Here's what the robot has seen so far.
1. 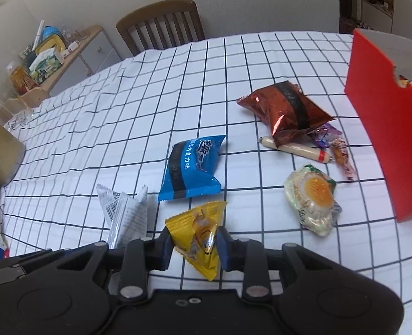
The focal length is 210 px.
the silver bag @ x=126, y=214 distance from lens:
18.6 cm
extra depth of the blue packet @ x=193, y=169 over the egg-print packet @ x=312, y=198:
3.9 cm
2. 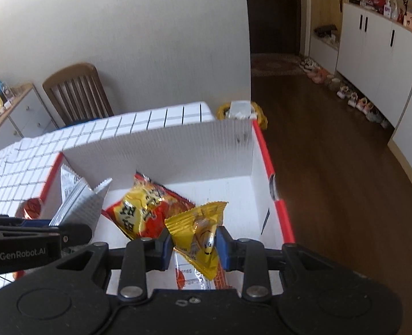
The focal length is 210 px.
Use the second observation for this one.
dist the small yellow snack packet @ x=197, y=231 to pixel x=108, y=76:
116.3 cm
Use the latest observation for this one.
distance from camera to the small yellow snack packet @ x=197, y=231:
13.6 cm
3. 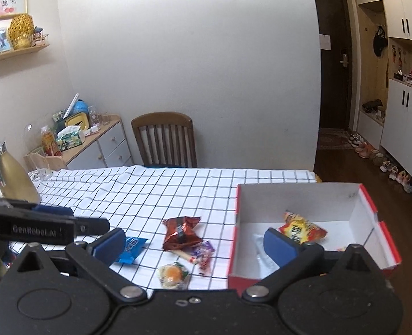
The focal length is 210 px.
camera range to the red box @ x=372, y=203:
31.2 cm
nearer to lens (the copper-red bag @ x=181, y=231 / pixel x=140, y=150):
the copper-red bag @ x=181, y=231
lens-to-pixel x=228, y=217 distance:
48.9 cm
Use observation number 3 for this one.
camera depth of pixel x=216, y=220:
48.8 cm
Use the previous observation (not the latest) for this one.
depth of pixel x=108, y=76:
101.6 cm
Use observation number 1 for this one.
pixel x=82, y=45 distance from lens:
75.1 cm
